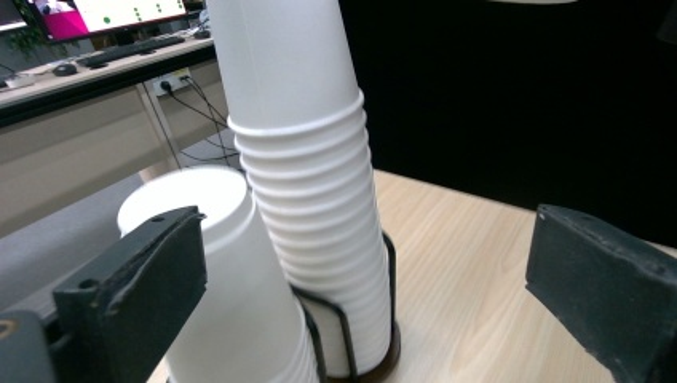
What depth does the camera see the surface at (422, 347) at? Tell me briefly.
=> Relative to the camera, the surface at (422, 347) sits at a depth of 34.7 centimetres.
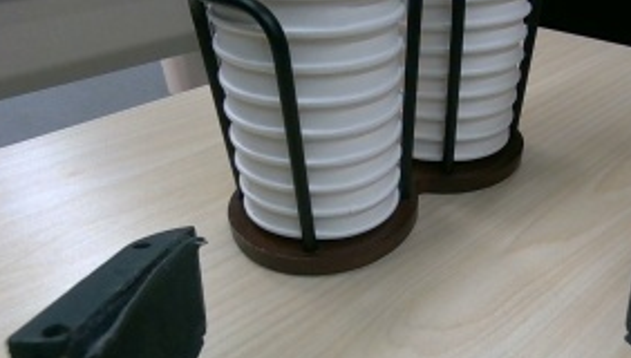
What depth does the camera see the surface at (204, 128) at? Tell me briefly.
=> Relative to the camera, the surface at (204, 128) sits at a depth of 40.5 centimetres.
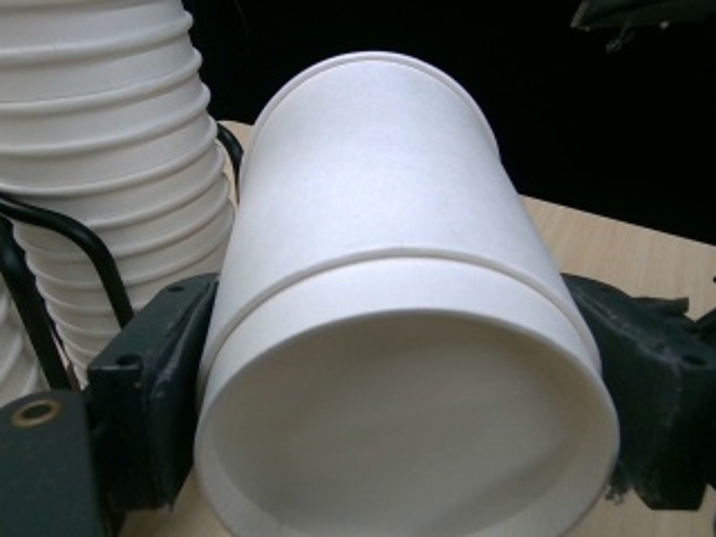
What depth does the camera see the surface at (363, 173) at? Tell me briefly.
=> Relative to the camera, the surface at (363, 173) sits at a depth of 8.3 centimetres.
